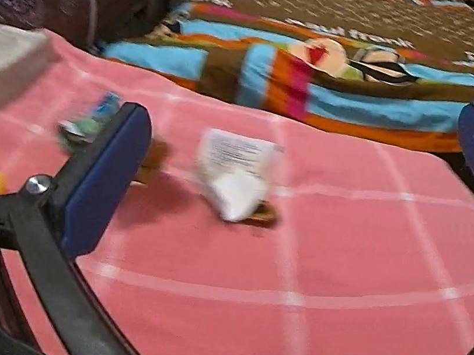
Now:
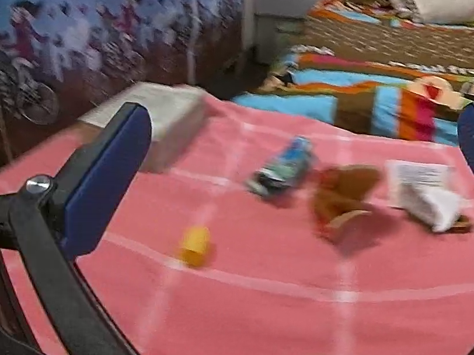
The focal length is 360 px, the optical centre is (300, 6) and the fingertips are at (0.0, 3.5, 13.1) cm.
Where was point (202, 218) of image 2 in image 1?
[7, 164]
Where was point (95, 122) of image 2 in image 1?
out of view
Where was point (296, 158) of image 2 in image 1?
[105, 113]
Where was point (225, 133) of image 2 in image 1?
[60, 80]
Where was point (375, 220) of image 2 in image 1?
[164, 194]
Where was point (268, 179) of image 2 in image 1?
[67, 132]
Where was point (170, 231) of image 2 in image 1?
out of view
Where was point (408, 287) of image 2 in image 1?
[174, 279]
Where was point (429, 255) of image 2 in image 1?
[211, 247]
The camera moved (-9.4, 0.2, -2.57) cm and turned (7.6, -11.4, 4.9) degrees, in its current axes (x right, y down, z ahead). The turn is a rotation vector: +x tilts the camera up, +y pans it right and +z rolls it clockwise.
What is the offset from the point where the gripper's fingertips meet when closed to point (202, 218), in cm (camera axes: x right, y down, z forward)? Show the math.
In image 1: (7, 164)
Lens distortion: too large to triangulate
Depth by eye ≈ 22.3 cm
Right of the camera ≈ -7.1 cm
Down from the camera ≈ 15.6 cm
From the fingertips = (right, down, depth) - fingertips = (-7.1, 15.6, 22.3) - (0.0, 3.5, 13.1) = (-7.1, 12.1, 9.2) cm
Is that point where the fingertips would close? no
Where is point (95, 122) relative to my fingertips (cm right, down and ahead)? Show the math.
In image 1: out of view, so can't triangulate
Depth by eye ≈ 28.6 cm
Right of the camera ≈ -19.3 cm
Down from the camera ≈ 11.0 cm
From the fingertips = (right, down, depth) - fingertips = (-19.3, 11.0, 28.6) - (0.0, 3.5, 13.1) = (-19.3, 7.5, 15.5) cm
Is that point where the fingertips would close? no
